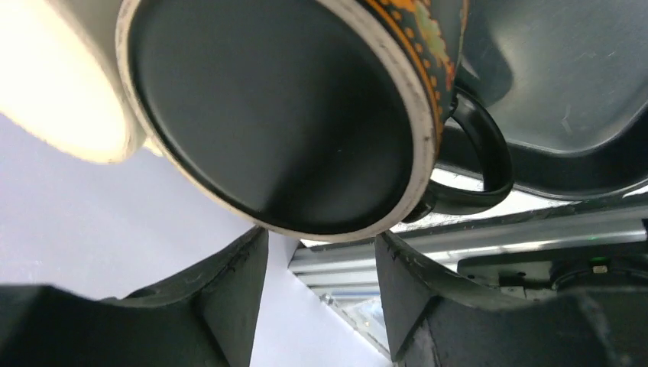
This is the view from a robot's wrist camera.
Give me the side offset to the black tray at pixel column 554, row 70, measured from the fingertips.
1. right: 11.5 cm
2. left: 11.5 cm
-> 1
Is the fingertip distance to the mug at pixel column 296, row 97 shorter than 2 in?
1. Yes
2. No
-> 2
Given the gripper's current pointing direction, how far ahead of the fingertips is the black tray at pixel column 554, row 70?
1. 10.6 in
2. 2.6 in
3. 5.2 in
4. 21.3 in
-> 2
